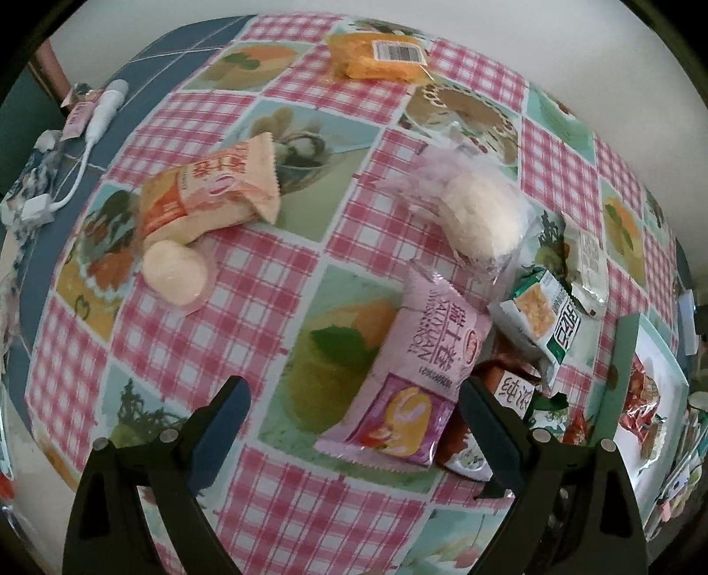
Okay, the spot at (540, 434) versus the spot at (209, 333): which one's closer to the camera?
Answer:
The spot at (540, 434), it seems.
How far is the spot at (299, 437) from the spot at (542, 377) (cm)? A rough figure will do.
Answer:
Roughly 15 centimetres.
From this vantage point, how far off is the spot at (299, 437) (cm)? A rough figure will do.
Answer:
Maybe 14 centimetres.
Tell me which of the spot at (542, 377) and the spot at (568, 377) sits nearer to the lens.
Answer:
the spot at (542, 377)
